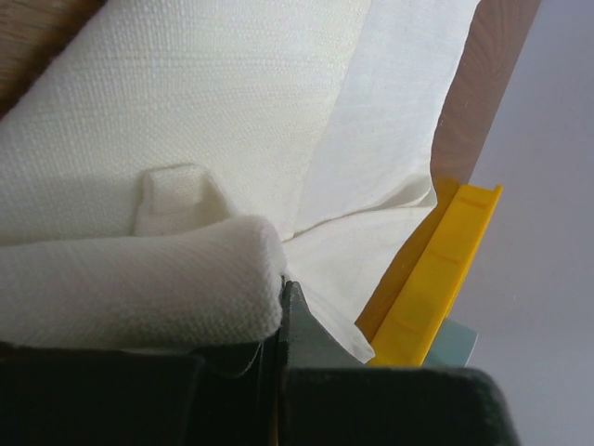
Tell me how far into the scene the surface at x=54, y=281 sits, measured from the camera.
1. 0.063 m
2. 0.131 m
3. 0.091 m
1. 0.063 m

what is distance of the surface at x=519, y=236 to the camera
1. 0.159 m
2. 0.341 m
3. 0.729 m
3. 0.729 m

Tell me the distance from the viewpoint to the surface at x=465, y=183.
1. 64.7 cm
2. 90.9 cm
1. 64.7 cm

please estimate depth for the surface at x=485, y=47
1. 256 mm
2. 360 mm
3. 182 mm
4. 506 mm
2. 360 mm

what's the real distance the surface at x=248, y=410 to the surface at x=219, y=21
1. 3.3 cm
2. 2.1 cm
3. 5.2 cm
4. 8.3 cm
4. 8.3 cm

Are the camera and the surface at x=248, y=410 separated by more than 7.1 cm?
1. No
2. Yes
1. No

